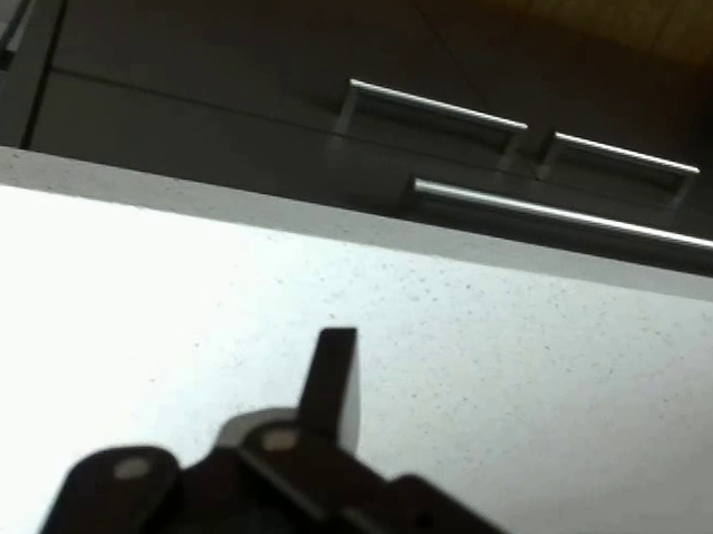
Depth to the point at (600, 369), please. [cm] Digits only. 60
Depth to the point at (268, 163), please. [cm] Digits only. 58
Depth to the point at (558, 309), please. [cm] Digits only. 55
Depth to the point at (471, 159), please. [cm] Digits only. 70
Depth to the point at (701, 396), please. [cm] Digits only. 64
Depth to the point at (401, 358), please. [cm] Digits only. 55
